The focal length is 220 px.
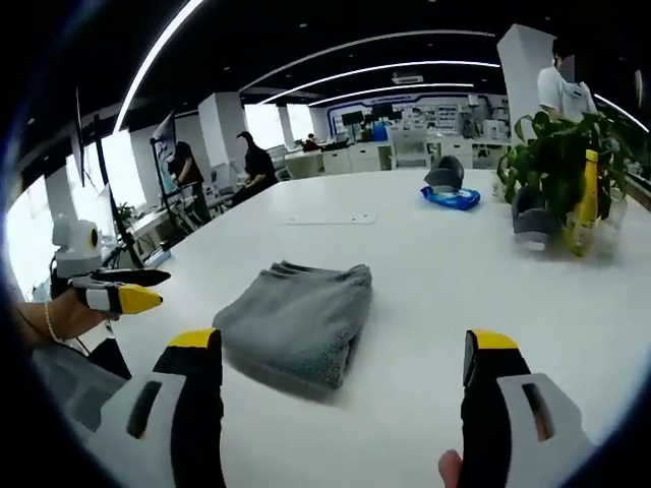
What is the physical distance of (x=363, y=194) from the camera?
0.747 metres

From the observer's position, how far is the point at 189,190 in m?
2.030

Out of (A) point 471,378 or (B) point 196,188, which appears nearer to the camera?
(A) point 471,378

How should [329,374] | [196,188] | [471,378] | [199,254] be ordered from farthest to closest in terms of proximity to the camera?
[196,188]
[199,254]
[329,374]
[471,378]

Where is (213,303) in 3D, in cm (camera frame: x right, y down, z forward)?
(-23.5, 12.6, 34.5)

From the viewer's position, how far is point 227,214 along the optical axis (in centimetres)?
90.4

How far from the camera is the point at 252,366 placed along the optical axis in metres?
0.219

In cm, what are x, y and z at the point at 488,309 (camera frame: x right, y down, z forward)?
(20.3, 9.7, 22.3)

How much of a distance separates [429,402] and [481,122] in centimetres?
385.7

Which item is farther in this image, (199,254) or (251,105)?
(251,105)

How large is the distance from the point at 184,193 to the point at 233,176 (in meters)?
1.275

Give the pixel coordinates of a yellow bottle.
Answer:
(587, 203)

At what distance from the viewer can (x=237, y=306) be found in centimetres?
26.8

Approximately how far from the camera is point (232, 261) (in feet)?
1.573

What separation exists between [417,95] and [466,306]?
6960 mm

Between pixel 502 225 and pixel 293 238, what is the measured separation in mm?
515

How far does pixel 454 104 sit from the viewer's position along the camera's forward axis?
4.854 metres

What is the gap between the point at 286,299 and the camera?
0.272 meters
